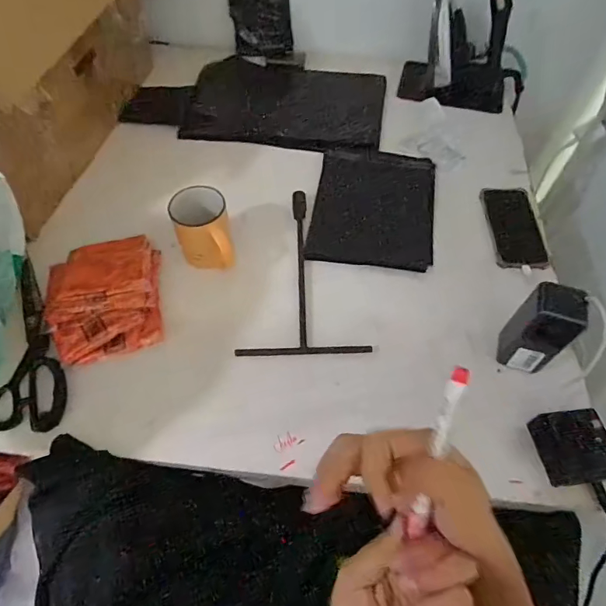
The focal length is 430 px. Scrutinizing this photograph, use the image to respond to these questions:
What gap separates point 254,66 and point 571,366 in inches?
33.04

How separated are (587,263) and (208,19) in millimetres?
1030

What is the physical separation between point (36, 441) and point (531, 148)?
43.29 inches

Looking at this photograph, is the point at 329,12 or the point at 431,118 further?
the point at 329,12

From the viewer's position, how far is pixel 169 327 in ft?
2.123

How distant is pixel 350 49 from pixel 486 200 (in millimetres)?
505

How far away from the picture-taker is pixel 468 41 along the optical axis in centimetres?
85.3

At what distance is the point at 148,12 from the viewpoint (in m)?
1.005

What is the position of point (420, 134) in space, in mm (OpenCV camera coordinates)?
(227, -324, 835)

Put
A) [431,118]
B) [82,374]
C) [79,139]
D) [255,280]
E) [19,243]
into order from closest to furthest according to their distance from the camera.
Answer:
[19,243] → [82,374] → [255,280] → [79,139] → [431,118]

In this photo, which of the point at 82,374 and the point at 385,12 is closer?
the point at 82,374

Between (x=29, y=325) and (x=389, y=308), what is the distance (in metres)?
0.489

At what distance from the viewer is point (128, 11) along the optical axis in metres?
0.791

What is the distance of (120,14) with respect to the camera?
759mm

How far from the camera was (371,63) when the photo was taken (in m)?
0.969

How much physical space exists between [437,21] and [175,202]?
611 mm

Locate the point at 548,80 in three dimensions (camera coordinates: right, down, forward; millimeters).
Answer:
(513, -464, 903)

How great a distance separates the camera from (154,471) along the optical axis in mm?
511

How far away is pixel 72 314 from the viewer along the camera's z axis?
0.566m

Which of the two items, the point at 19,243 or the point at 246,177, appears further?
the point at 246,177

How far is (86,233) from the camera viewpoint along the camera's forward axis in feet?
2.236

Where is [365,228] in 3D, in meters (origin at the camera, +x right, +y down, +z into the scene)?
(0.099, -0.119, 0.684)

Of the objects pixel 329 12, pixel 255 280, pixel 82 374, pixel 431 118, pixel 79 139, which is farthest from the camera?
pixel 329 12
